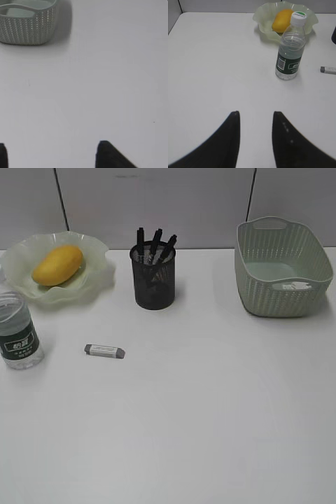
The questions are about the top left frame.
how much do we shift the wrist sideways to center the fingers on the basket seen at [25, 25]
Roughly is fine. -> Looks like 4 cm to the left.
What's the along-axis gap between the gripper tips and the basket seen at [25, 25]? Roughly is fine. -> The basket seen at [25, 25] is 40 cm ahead.
